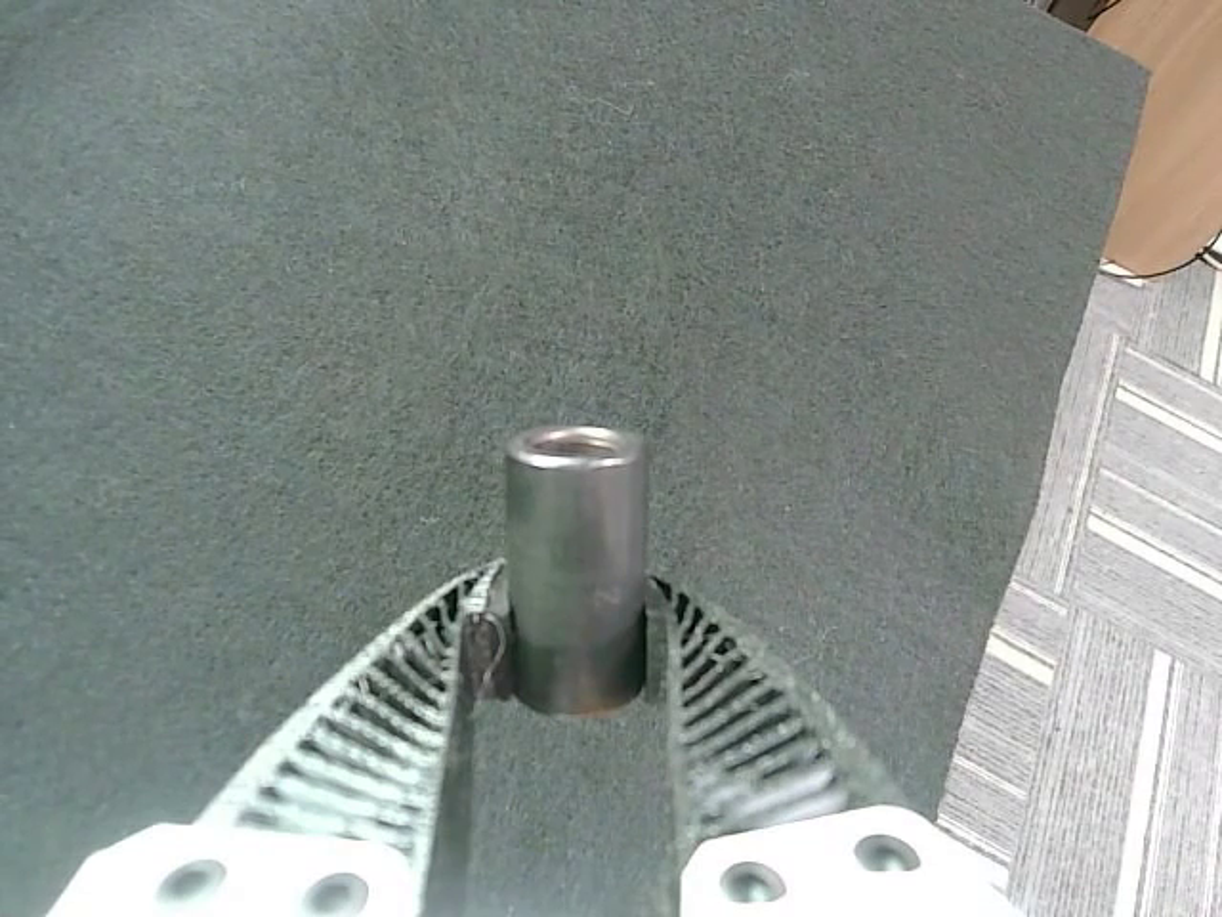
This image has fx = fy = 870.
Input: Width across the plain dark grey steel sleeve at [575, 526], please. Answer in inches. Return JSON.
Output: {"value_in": 0.7}
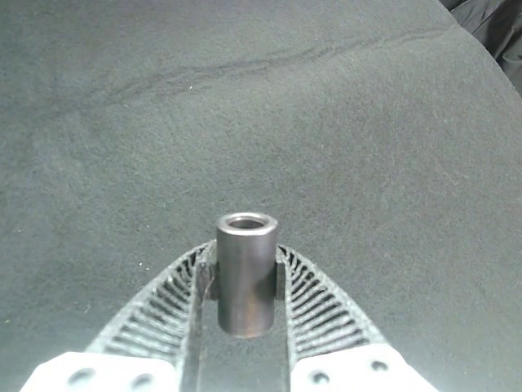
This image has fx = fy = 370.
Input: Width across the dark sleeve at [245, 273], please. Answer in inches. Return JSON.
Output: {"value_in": 0.9}
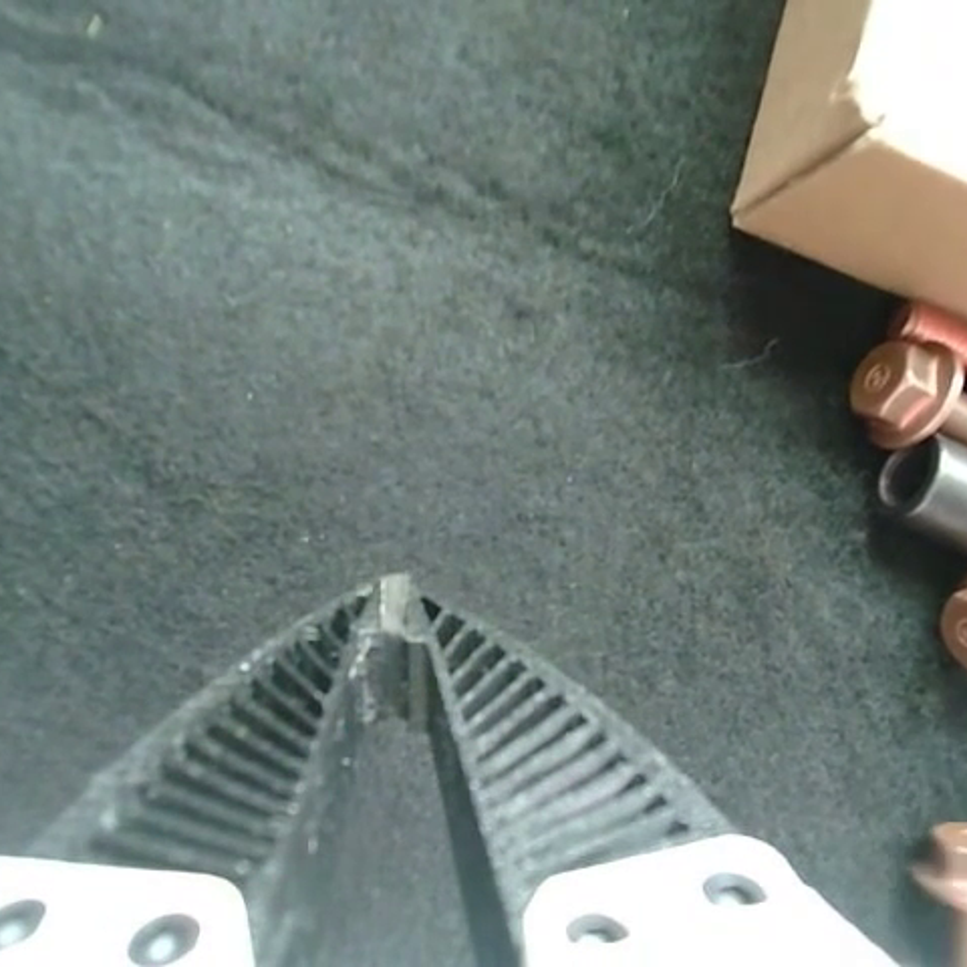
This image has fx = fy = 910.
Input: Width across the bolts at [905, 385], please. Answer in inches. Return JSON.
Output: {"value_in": 0.7}
